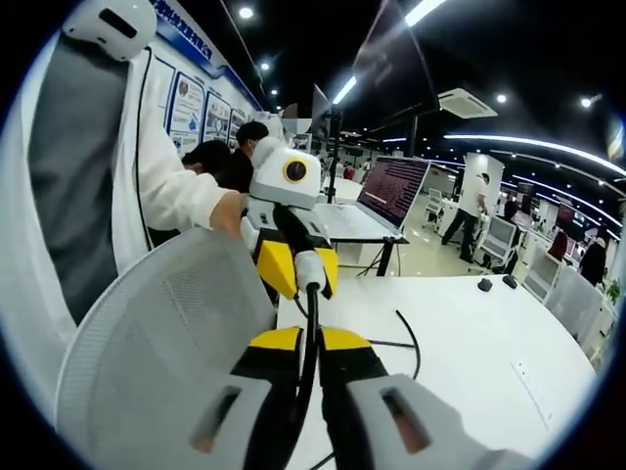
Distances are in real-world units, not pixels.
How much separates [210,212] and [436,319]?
56.8cm

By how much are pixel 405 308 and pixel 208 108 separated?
269.5 cm

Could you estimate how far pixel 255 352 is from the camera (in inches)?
2.98

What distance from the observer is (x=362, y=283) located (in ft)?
1.92

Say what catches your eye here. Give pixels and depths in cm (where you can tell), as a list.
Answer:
- cable [312,306]
- gland [309,269]: 14.4 cm

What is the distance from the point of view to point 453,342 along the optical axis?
1.198ft

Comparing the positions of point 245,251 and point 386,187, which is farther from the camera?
point 386,187

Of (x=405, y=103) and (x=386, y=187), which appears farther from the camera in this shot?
(x=386, y=187)

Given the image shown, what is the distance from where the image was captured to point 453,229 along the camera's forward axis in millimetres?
3259

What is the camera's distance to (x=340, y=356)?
0.08 meters

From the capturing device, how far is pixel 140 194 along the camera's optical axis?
0.23m

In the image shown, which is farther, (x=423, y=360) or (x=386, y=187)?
(x=386, y=187)

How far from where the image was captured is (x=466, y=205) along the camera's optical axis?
2.87 m

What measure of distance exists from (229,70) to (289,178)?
3039mm

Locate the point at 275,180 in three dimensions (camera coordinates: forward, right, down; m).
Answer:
(0.202, -0.039, -0.057)

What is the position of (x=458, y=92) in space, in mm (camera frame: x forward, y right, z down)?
(1769, 1986, -1982)

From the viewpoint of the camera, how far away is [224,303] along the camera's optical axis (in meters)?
0.28

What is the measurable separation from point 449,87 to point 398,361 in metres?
3.25
